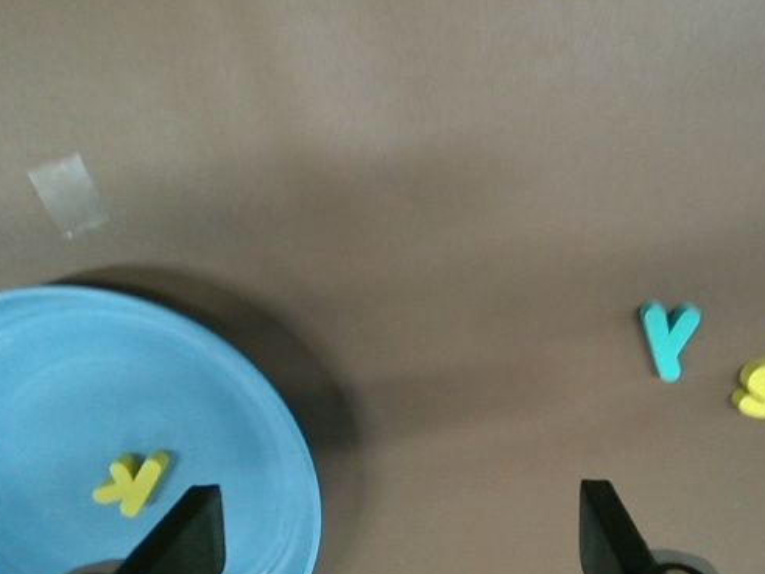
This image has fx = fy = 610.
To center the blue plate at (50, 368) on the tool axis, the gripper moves 16.2 cm left and 0.8 cm up.
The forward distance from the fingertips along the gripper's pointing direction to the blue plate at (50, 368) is 9.9 cm.
